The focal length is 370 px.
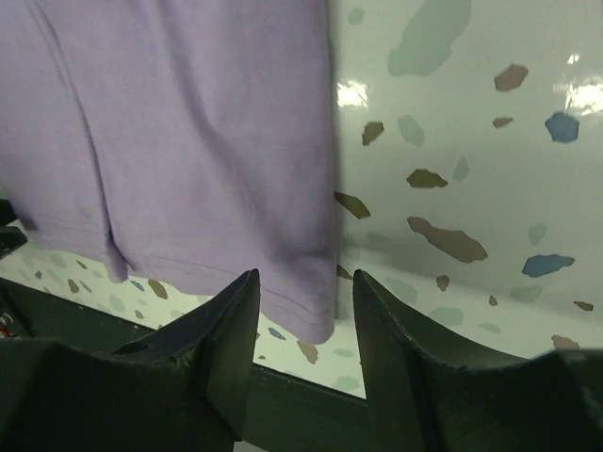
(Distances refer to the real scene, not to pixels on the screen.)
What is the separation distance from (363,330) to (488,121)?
76 mm

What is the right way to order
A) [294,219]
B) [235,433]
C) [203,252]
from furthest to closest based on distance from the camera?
[203,252] > [294,219] > [235,433]

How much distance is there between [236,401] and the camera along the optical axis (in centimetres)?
10.0

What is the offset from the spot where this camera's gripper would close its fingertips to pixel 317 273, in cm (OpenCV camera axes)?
(0.5, 0.1, 1.8)

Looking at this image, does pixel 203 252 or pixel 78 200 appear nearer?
pixel 203 252

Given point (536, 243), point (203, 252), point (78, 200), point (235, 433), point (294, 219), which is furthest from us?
point (78, 200)

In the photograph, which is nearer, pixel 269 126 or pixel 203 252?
pixel 269 126

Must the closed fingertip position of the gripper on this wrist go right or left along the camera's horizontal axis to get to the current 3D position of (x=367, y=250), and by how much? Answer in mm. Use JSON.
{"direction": "right", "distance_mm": 26}

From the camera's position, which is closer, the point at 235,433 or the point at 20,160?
the point at 235,433

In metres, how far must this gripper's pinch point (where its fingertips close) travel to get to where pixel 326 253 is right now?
0.02

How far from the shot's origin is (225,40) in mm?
131

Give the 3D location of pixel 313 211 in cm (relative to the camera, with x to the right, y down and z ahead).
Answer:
(0.2, -0.8, 15.3)

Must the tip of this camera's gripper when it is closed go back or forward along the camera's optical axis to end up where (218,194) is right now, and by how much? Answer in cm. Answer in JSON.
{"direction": "forward", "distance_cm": 2.2}

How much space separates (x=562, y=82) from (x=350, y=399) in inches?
7.71

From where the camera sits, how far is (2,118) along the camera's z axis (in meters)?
0.21

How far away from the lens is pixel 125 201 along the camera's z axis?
207mm

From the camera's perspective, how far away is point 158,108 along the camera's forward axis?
6.36 inches

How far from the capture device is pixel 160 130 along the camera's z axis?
0.552ft

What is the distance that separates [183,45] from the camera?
139 millimetres

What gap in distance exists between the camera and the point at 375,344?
0.10 meters

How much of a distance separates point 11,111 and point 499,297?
26.8 centimetres

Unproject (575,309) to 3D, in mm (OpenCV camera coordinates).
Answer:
(97, 28, 133)

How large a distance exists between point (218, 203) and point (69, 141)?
10.0cm

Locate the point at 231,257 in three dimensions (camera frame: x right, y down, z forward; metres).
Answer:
(-0.041, 0.013, 0.195)

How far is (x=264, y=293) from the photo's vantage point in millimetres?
185

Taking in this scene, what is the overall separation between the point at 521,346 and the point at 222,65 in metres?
0.16
